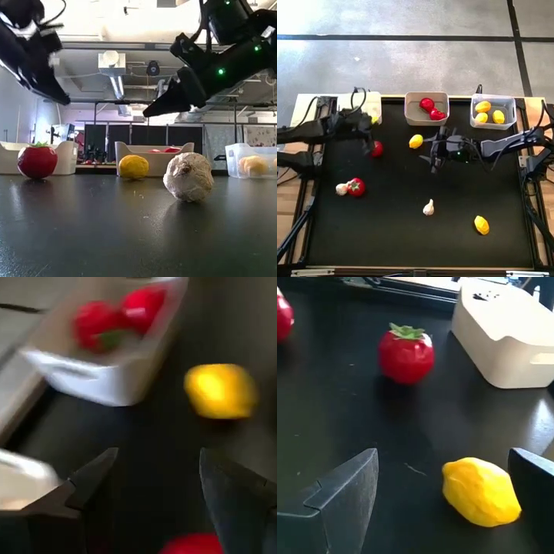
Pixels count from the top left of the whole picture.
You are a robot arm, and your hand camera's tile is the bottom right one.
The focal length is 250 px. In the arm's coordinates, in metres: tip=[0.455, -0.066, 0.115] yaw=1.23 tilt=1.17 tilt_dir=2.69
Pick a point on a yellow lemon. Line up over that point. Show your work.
Yellow lemon: pixel (480, 492)
Where the gripper would land: (401, 548)
Gap right in the picture ≈ 0.052 m
Gap up in the picture ≈ 0.031 m
Picture right, in the arm's axes = (cos(yaw), sin(yaw)) = (cos(1.23), sin(1.23)) = (0.334, 0.942)
Picture up, in the arm's axes = (-sin(yaw), cos(yaw)) = (-0.942, 0.334)
Move = gap right × picture right + gap up × picture up = 0.052 × (0.334, 0.942) + 0.031 × (-0.942, 0.334) = (-0.012, 0.059) m
New position = tip + move = (0.455, -0.066) + (-0.012, 0.059) = (0.443, -0.007) m
Distance to move = √((-0.012)² + 0.059²) = 0.060 m
Lined up to begin with (within 0.02 m)? 0.060 ≥ 0.02, so no
